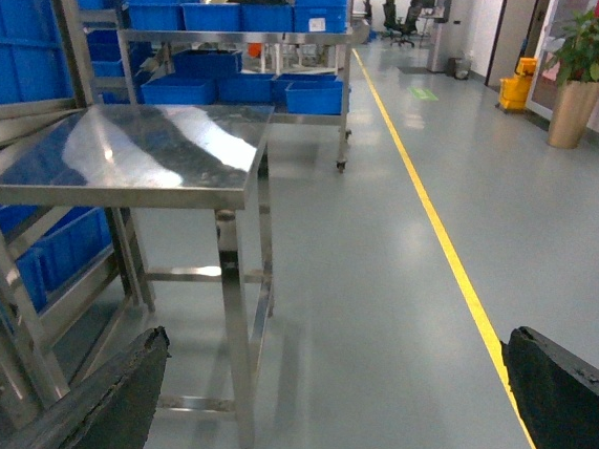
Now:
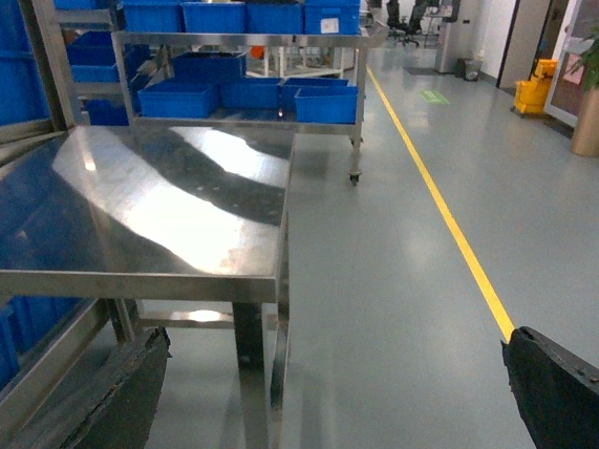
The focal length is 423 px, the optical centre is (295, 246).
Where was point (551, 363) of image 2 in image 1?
on the gripper
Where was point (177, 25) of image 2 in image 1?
[178, 24]
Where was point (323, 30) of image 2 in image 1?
[311, 29]
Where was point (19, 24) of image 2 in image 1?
[49, 20]
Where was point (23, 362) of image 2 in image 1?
[49, 299]
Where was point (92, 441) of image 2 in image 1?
on the gripper
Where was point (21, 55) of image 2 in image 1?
[51, 45]
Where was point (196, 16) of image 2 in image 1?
[195, 15]
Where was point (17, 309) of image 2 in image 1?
[45, 254]
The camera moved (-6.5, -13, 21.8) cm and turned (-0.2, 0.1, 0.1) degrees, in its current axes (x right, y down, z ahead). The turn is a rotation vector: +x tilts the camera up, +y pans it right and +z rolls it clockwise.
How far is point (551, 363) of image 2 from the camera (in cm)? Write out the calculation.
Match in image 1: it moves with the camera, so can't triangulate
Estimated depth ~ 8.6 cm
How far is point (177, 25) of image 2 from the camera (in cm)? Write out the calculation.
Match in image 1: (178, 24)
Lens distortion: small
With the camera's turn undone = (178, 24) rotated by (0.2, -0.1, -0.1) degrees = (177, 22)
Shift in y = 22 - 25 = -3 px, too small to triangulate
Estimated depth ~ 242.6 cm
